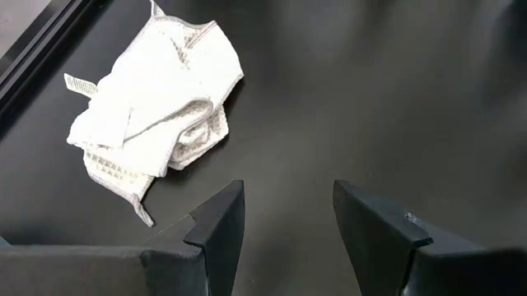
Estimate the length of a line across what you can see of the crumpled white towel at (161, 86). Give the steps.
Real span ~ 22.9 cm
Opposite edges: (88, 173), (216, 22)
Apparent span = sqrt((216 - 88)**2 + (173 - 22)**2) = 198 px
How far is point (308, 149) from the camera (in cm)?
30.2
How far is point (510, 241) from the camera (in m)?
0.27
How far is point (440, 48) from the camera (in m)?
0.35
